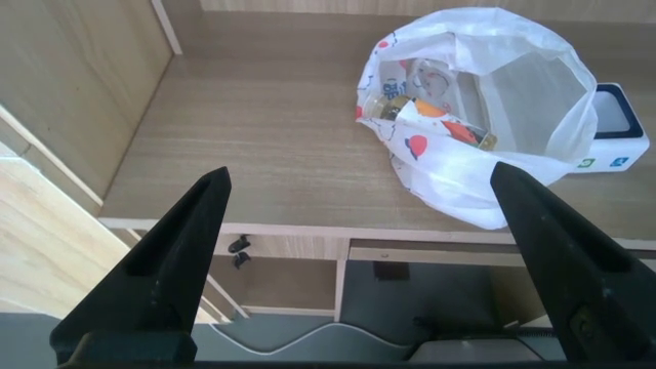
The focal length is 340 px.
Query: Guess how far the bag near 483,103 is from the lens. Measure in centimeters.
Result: 50.9 centimeters.
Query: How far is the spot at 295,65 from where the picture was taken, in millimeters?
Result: 582 millimeters.
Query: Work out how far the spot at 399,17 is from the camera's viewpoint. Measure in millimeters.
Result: 672 millimeters.
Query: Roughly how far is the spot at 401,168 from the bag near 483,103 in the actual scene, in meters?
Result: 0.193 meters.
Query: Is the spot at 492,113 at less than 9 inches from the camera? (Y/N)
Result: N.
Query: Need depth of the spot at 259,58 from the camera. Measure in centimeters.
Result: 58.8 centimeters.
